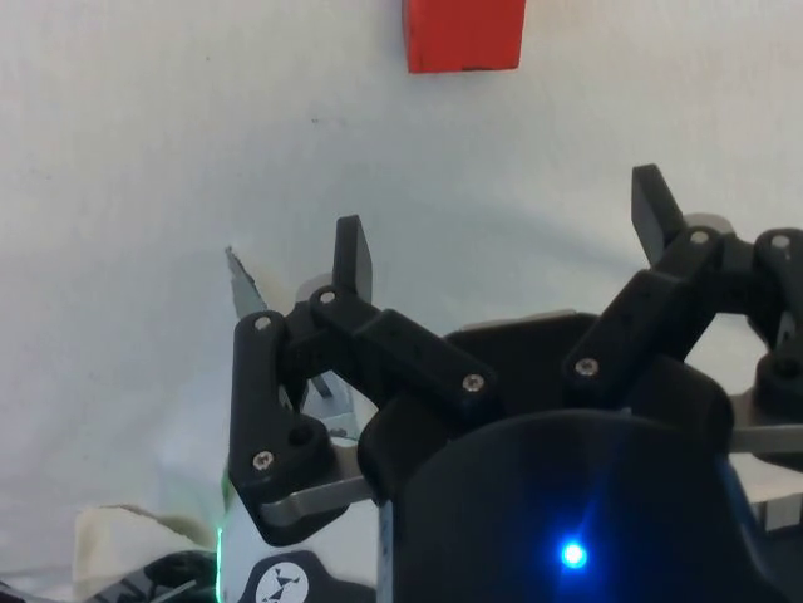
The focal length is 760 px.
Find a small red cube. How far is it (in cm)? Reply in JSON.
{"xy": [464, 34], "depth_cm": 32.5}
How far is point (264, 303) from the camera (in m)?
0.484
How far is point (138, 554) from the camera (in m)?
0.677
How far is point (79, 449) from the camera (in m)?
0.587
